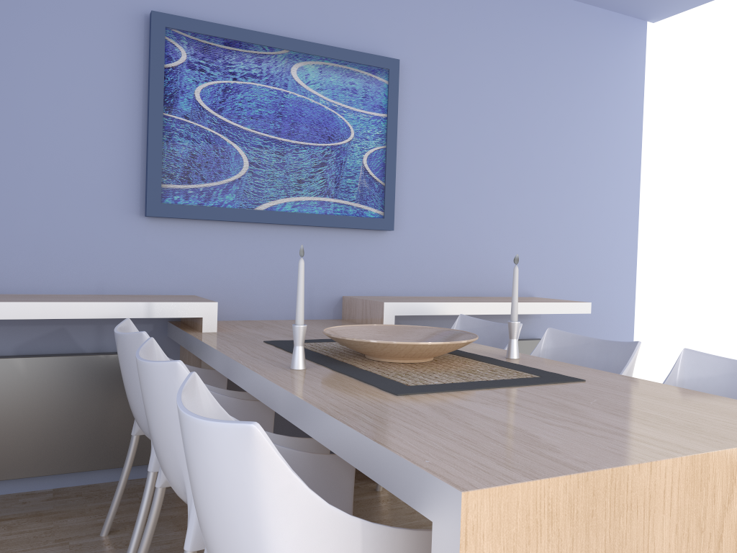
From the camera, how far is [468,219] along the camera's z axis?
3686 millimetres

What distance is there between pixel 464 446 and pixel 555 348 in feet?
4.84

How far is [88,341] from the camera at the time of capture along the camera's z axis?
2800 millimetres

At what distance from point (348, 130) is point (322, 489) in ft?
7.20

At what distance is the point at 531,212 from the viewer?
390 cm

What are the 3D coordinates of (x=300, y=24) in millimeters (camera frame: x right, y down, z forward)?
(-339, -1256, 3186)

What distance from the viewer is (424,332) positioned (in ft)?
7.31

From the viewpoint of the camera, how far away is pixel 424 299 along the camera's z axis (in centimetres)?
324

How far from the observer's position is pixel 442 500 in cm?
90

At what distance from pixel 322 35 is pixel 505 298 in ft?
5.69

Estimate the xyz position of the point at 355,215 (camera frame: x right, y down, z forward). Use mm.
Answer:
(-65, -313, 3285)

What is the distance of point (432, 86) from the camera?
355cm

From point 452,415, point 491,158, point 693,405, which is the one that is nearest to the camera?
point 452,415

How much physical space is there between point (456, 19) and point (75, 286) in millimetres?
2458

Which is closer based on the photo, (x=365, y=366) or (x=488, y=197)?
(x=365, y=366)

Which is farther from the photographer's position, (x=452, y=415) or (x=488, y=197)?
(x=488, y=197)

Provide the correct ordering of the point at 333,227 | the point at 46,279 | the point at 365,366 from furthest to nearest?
the point at 333,227
the point at 46,279
the point at 365,366

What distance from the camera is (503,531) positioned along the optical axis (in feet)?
2.94

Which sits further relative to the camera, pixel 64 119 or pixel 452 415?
pixel 64 119

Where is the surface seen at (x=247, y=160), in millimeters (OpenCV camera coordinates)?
(-571, -550, 3021)

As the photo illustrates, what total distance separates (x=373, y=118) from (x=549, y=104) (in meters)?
1.27

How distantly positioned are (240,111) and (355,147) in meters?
0.61

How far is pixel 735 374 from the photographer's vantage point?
1848mm
